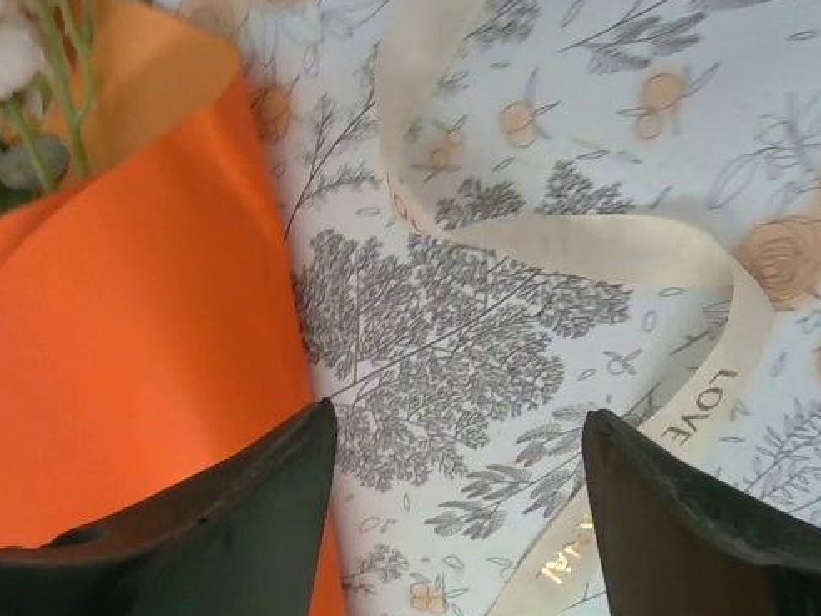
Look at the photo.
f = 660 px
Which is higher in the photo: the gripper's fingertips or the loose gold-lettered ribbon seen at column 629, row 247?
The loose gold-lettered ribbon seen at column 629, row 247
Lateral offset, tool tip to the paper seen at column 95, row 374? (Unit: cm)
Left: 13.3 cm
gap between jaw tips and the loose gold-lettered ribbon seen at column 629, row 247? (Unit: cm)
About 10.7 cm
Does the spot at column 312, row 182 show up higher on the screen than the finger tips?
Yes
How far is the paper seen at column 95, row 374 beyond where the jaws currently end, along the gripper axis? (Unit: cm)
About 6.0 cm
